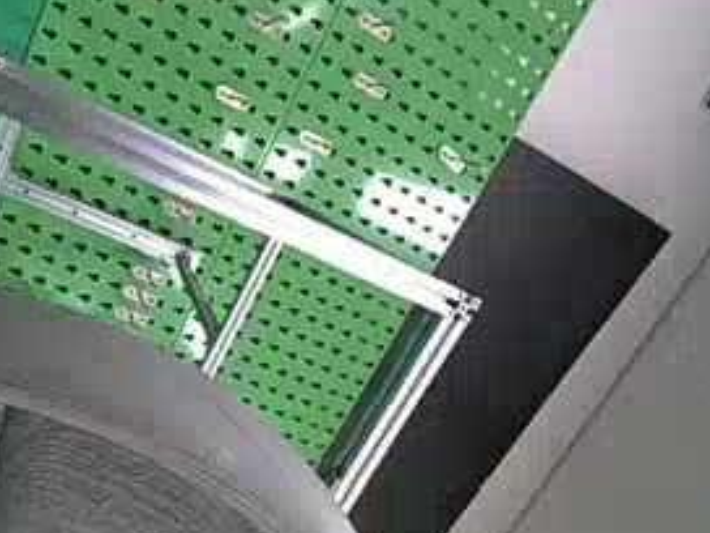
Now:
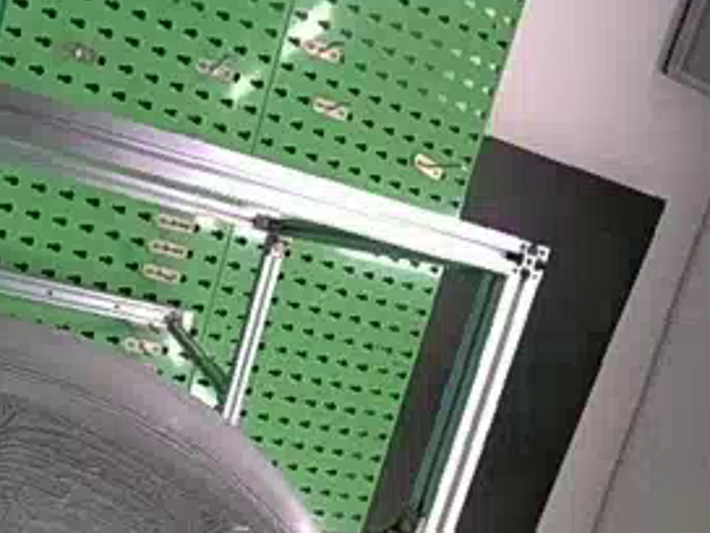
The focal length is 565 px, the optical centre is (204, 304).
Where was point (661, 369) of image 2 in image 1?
[622, 387]
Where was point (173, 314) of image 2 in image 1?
[183, 253]
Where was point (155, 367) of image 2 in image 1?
[156, 297]
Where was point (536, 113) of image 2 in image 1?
[570, 124]
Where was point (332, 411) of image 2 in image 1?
[309, 366]
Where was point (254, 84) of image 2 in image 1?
[302, 47]
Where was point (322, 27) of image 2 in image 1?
[380, 2]
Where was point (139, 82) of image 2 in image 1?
[192, 24]
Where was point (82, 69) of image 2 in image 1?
[139, 1]
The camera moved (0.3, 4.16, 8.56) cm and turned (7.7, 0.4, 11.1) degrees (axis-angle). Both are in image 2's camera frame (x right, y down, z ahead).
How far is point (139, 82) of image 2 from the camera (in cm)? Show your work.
Same point in image 1: (192, 24)
Lens distortion: small
With the camera's turn undone = (192, 24) rotated by (-7.7, -0.4, -11.1) degrees = (145, 120)
Shift in y = 120 - 82 = 38 px
Pixels from centre = 120 - 304 = -184 px
Depth = (focal length · move down - pixels from centre · move ahead) / shift = (565 · 4.16 - (-184) · 8.56) / 38 = (2350.4 - (-1575.04)) / 38 = 3925.44 / 38 = 103.3 cm
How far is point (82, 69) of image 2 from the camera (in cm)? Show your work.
Same point in image 1: (139, 1)
Lens distortion: small
With the camera's turn undone = (139, 1) rotated by (-7.7, -0.4, -11.1) degrees = (92, 109)
Shift in y = 109 - 69 = 40 px
Pixels from centre = 109 - 304 = -195 px
Depth = (focal length · move down - pixels from centre · move ahead) / shift = (565 · 4.16 - (-195) · 8.56) / 40 = (2350.4 - (-1669.2)) / 40 = 4019.6 / 40 = 100.5 cm
